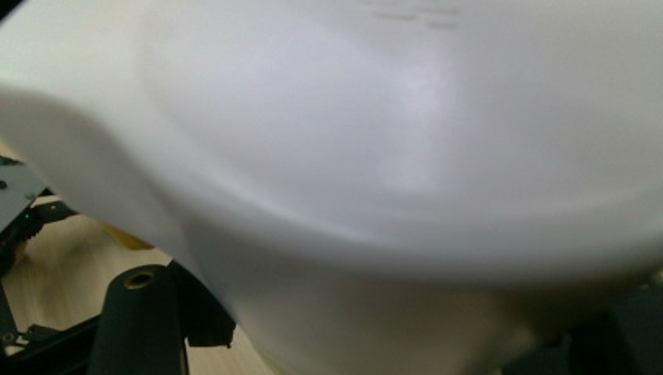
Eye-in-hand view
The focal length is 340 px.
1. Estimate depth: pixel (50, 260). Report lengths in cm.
Depth: 28.0 cm.
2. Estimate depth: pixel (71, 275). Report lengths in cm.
Depth: 27.2 cm.
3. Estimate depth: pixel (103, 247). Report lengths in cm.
Depth: 28.8 cm.
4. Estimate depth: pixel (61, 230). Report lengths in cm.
Depth: 29.9 cm.
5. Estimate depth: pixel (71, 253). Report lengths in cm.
Depth: 28.4 cm.
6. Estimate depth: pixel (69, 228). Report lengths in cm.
Depth: 30.0 cm.
